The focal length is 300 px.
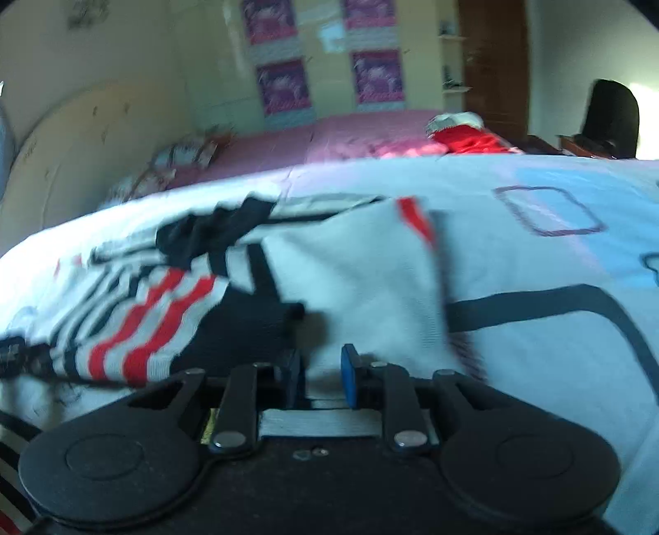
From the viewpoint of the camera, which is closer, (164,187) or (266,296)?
(266,296)

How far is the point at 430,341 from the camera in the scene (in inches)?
6.20

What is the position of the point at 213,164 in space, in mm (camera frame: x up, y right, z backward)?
(624, -565, -1511)

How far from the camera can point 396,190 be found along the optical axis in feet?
1.112

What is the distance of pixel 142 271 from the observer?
284 millimetres

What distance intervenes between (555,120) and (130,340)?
11.567ft

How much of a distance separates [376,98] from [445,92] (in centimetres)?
67.9

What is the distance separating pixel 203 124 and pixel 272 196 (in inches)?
95.63

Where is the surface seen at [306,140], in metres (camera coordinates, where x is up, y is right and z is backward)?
(0.735, -0.061, -1.505)

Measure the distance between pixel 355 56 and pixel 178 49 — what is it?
4.709 feet

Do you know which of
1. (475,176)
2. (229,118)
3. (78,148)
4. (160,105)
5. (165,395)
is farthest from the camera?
(229,118)

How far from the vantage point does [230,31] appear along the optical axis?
172.5 cm

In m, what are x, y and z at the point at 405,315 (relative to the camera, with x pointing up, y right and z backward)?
(-0.021, 0.051, -0.176)

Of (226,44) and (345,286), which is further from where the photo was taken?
(226,44)

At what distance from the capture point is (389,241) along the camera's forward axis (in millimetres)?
234

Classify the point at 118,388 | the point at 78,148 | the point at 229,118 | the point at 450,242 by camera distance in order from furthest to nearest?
the point at 229,118, the point at 78,148, the point at 450,242, the point at 118,388

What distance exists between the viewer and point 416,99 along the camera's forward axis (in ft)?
6.900

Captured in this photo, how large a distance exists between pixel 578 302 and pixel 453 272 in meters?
0.111

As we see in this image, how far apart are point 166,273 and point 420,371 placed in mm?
234

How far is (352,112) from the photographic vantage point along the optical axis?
2215mm

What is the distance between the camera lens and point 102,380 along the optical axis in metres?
0.176

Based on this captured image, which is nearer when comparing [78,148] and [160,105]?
[78,148]

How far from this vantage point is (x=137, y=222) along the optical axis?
0.410 meters
